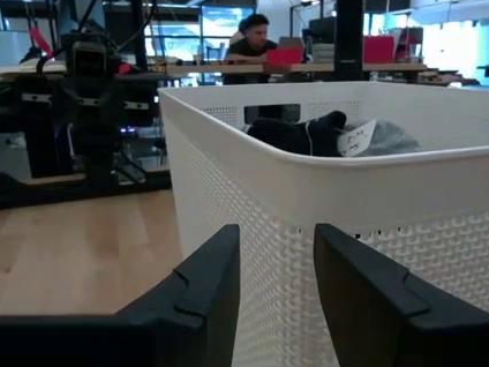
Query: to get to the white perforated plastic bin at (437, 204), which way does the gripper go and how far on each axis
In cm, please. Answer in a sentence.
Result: The move is 5.8 cm to the right, 0.1 cm up and 2.3 cm forward.
